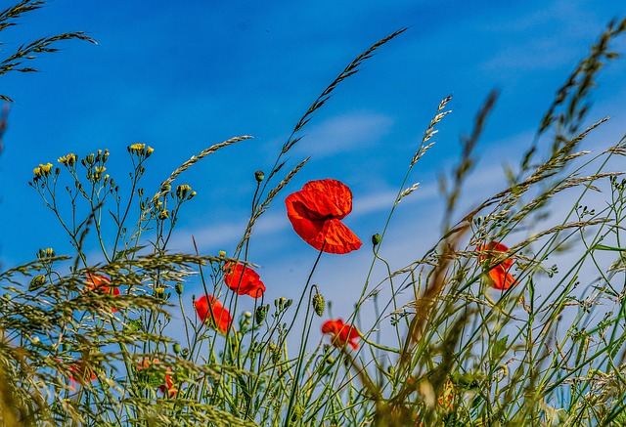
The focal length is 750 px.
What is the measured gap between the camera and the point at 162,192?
2.71 meters

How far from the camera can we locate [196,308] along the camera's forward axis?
9.35 feet

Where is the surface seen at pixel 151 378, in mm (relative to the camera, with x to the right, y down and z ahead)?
(-490, 501, 2270)

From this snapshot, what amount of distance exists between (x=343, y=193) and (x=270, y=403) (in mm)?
907

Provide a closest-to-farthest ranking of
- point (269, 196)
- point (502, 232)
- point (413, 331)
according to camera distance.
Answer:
point (413, 331) → point (502, 232) → point (269, 196)

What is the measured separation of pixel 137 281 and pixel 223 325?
4.64ft

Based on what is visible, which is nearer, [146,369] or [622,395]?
[146,369]

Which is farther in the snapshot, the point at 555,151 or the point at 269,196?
the point at 269,196

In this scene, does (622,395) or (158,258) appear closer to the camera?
(158,258)

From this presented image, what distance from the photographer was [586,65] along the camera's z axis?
145 centimetres

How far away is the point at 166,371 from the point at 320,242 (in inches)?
66.4

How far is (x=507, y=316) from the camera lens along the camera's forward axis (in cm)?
187

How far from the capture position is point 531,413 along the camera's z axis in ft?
5.94

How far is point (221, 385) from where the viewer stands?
234 cm

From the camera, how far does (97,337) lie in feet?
5.93

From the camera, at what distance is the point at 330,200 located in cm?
297

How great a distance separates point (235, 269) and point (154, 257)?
1127mm

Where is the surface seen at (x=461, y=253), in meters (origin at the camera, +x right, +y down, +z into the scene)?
(0.32, 0.09, 1.63)

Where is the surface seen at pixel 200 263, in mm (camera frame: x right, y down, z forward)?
(-204, 90, 1354)

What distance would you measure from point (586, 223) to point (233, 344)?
1.39 m

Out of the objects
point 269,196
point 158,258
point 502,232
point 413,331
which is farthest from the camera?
point 269,196

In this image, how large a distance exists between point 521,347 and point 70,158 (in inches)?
86.0

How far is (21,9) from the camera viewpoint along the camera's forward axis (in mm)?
2492
